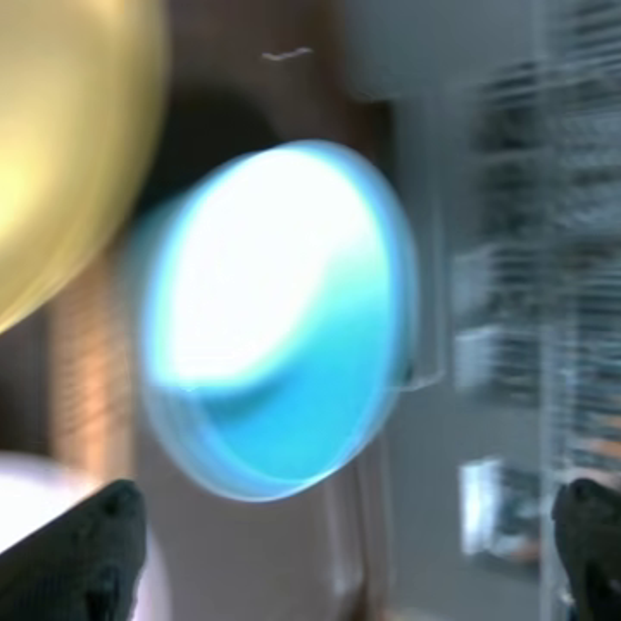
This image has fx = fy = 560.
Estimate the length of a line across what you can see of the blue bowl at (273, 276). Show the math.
Physical span ≈ 11.0 cm
Opposite edges: (255, 154), (297, 491)
Span in the image = √((297 - 255)² + (491 - 154)²) = 340 px
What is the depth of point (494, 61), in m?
0.246
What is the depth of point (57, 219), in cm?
16.1
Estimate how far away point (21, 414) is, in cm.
16.7
